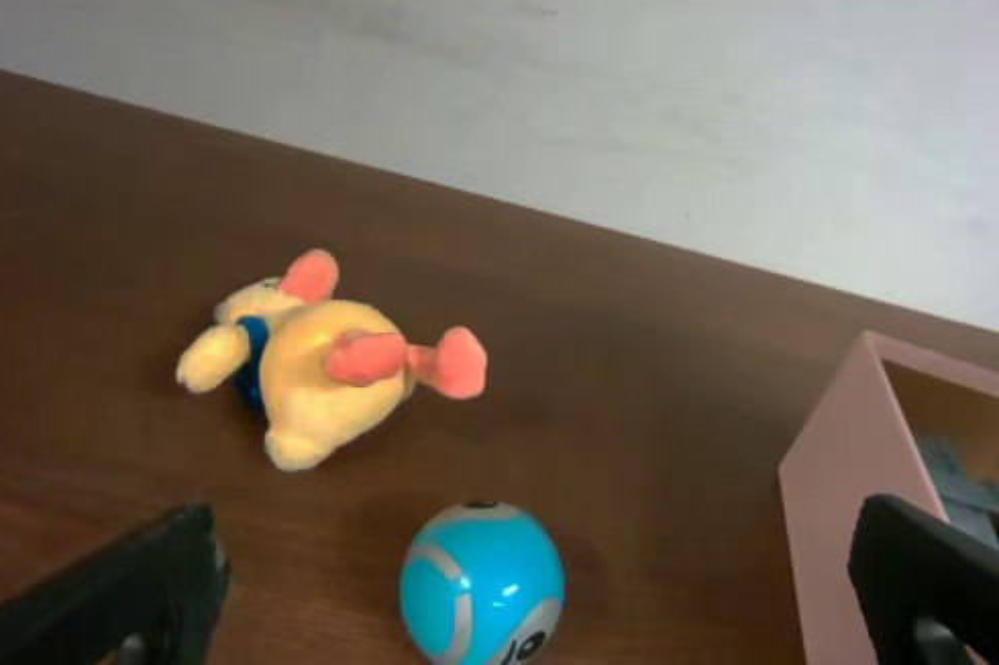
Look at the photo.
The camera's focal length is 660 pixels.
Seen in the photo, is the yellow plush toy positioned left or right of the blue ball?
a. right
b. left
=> b.
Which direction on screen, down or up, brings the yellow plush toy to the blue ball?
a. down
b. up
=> a.
